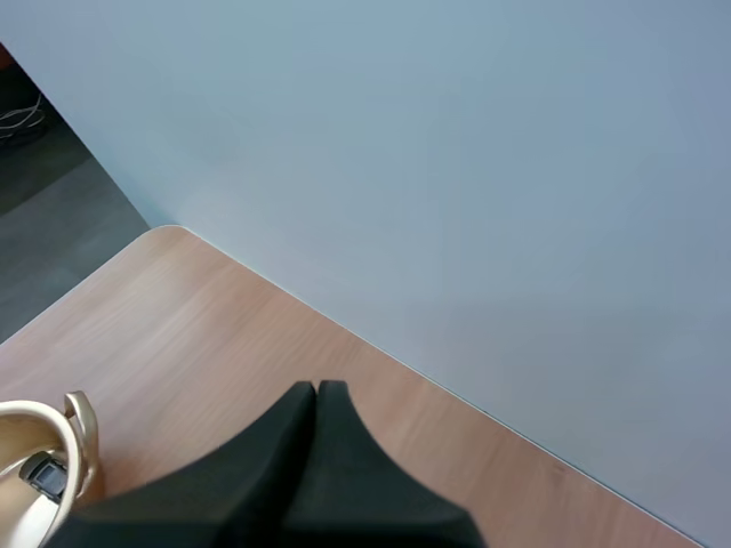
Q1. How much larger is the depth of the point at column 105, row 344 than that of the point at column 427, row 167?
(A) 0.156 meters (B) 0.483 meters (C) 0.274 meters (D) 0.089 meters
A1. (C) 0.274 meters

Q2. How far away from the viewer does the point at column 23, row 46 sit?
(A) 0.440 meters (B) 0.770 meters (C) 1.347 meters (D) 0.251 meters
A2. (A) 0.440 meters

Q3. Is the point at column 304, row 208 more remote from the camera than the point at column 620, row 367?
(A) No (B) Yes
A3. (B) Yes

Q4. Say how far the point at column 105, row 344 is from the point at column 23, row 46.
(A) 0.314 meters (B) 0.179 meters (C) 0.059 meters (D) 0.103 meters
A4. (A) 0.314 meters

Q5. How far is the point at column 304, row 208 away from the point at column 588, row 363?
(A) 0.213 meters (B) 0.320 meters
A5. (A) 0.213 meters

